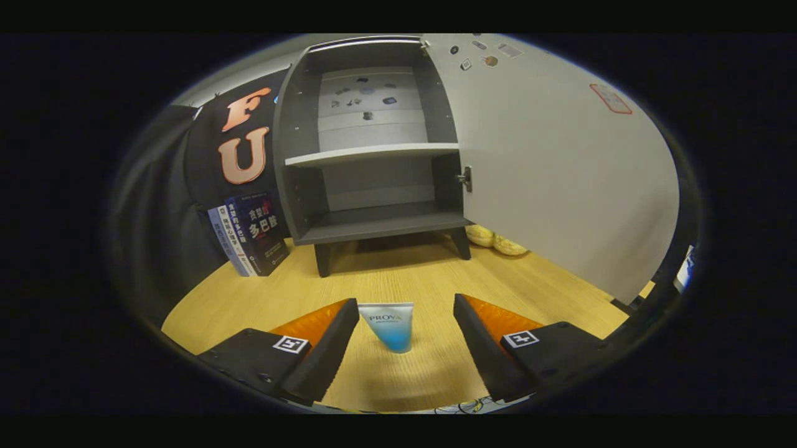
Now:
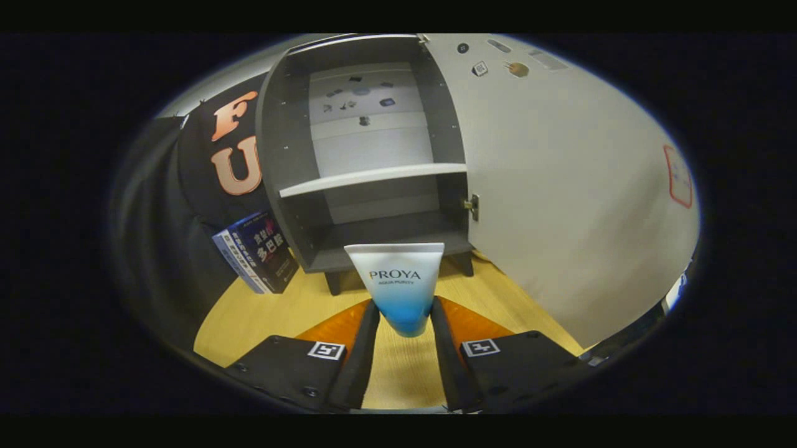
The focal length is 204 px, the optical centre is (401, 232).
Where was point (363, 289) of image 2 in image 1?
[354, 273]
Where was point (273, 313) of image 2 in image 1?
[254, 293]
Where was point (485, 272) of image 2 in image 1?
[483, 256]
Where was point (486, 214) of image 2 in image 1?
[479, 183]
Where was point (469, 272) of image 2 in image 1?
[466, 256]
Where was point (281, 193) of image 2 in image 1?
[287, 161]
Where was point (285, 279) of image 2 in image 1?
[273, 262]
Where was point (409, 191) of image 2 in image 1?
[406, 182]
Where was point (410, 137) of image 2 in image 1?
[409, 131]
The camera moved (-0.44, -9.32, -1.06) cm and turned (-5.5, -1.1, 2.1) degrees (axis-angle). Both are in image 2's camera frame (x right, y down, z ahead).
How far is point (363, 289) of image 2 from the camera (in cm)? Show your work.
In image 1: (354, 273)
Lens distortion: too large to triangulate
Estimated depth ≈ 45.5 cm
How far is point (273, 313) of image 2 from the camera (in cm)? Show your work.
In image 1: (254, 293)
Lens distortion: too large to triangulate
Estimated depth ≈ 38.2 cm
